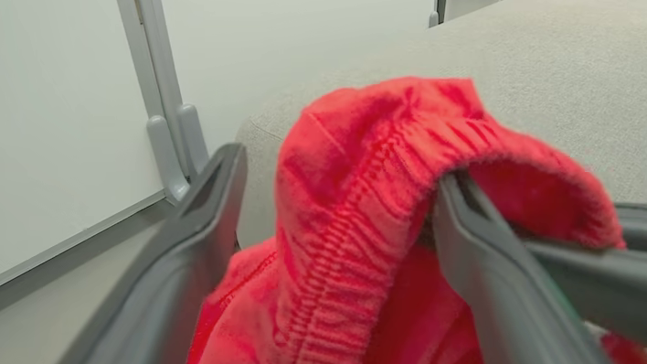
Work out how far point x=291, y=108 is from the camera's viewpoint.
584 millimetres
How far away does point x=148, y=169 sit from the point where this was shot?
879 millimetres
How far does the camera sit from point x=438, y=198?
91 millimetres
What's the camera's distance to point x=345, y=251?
93 millimetres
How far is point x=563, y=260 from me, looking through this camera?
98 millimetres
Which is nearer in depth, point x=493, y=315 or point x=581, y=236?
point x=493, y=315
